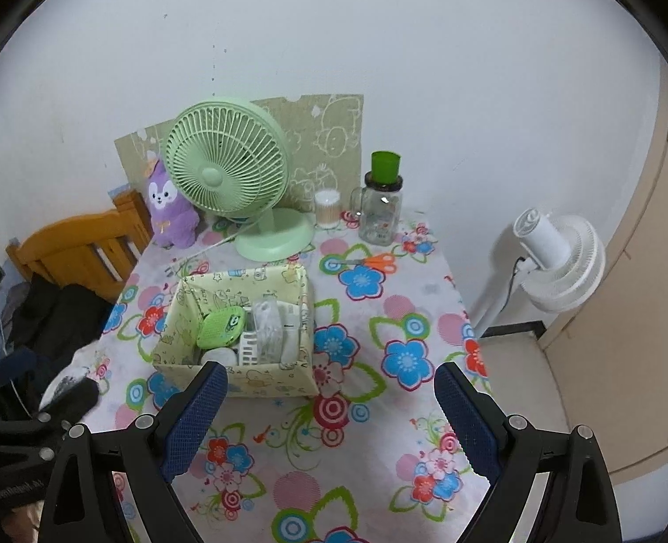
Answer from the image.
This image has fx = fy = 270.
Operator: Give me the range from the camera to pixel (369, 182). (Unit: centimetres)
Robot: Depth: 47.3 cm.
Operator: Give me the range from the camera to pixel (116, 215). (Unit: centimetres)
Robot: Depth: 54.9 cm.
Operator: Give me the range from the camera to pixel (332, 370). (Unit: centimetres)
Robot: Depth: 36.7 cm.
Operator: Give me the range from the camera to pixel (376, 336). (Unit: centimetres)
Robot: Depth: 40.6 cm.
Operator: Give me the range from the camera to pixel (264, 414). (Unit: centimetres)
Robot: Depth: 32.1 cm.
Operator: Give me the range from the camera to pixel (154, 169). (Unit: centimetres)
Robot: Depth: 49.2 cm.
